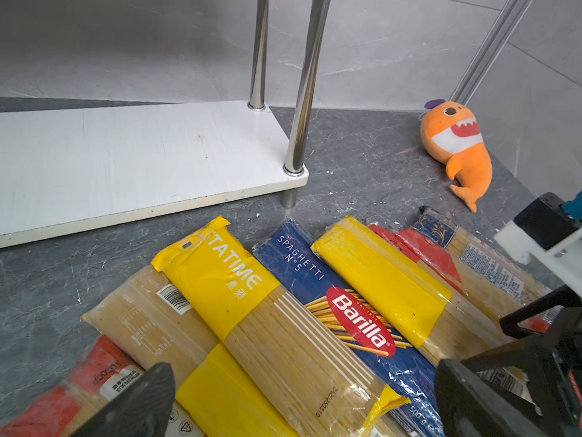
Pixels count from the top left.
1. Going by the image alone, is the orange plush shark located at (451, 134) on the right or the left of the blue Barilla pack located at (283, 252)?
right
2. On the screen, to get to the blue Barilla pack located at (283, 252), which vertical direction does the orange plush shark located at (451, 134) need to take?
down
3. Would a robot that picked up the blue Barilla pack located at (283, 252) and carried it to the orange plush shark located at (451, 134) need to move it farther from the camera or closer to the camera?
farther
